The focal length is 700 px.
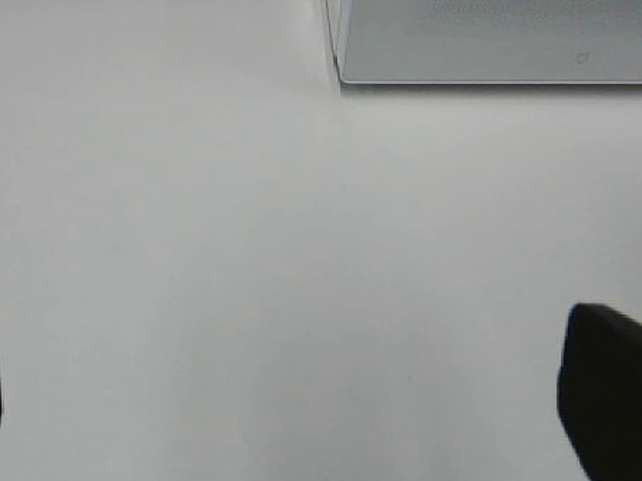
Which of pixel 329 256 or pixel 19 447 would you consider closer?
pixel 19 447

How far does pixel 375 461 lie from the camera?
0.351 metres

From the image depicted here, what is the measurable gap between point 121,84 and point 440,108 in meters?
0.237

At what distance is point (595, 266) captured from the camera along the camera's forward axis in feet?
1.415

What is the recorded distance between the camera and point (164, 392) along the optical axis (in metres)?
0.363

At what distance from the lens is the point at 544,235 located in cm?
44.3

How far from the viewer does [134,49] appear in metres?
0.539

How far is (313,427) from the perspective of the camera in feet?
1.176

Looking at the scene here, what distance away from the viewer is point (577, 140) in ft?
1.637

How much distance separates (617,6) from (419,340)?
267 millimetres

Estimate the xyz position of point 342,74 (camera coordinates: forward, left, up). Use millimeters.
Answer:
(501, -16, 120)

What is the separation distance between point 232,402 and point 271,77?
26.3 centimetres

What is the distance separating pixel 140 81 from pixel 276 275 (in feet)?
0.671

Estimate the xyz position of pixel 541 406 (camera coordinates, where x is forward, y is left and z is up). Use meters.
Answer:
(0.377, -0.112, -0.083)

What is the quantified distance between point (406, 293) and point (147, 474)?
0.170 m

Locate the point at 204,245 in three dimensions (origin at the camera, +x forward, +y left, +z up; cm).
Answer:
(42.3, 7.1, -0.3)

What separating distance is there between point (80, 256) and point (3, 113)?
5.87 inches

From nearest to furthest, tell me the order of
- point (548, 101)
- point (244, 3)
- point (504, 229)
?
point (504, 229), point (548, 101), point (244, 3)

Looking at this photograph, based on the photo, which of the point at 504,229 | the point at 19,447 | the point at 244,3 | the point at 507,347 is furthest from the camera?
the point at 244,3

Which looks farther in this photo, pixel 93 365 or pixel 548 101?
pixel 548 101

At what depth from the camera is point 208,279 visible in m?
0.408

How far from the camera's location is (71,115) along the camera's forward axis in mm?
486

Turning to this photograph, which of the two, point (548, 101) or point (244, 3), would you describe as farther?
point (244, 3)
